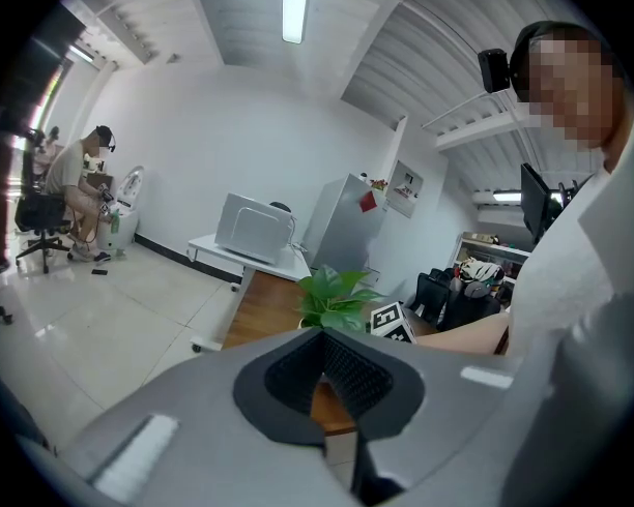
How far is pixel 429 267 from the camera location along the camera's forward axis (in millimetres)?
2177

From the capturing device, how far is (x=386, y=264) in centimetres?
186.9

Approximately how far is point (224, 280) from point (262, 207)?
5.243ft

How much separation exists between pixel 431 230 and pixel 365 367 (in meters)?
2.65

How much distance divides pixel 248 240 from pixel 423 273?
2.07 metres

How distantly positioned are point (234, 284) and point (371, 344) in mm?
2005

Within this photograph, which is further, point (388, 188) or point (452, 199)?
point (452, 199)

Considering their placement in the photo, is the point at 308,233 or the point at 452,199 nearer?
the point at 308,233

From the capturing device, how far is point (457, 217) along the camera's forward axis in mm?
2150

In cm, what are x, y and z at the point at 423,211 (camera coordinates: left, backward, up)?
(-140.8, -180.7, 55.7)

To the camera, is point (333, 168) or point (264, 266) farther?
point (333, 168)

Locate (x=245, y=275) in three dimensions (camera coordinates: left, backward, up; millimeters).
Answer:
(368, -761, -115)

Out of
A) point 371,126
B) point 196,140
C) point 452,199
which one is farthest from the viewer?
point 452,199

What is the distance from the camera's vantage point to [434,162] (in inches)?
66.28

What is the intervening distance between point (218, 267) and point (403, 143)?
2.77 m

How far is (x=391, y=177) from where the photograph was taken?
161.8 cm

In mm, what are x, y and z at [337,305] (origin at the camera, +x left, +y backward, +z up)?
(-35, -263, -91)

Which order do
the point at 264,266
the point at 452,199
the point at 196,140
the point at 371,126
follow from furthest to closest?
the point at 452,199, the point at 371,126, the point at 196,140, the point at 264,266

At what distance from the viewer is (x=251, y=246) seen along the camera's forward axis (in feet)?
2.17

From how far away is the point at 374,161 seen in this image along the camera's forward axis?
173.4 centimetres

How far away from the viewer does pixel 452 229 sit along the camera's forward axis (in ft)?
7.09

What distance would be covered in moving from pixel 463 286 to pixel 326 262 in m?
1.06

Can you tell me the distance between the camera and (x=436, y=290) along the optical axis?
153.1 cm
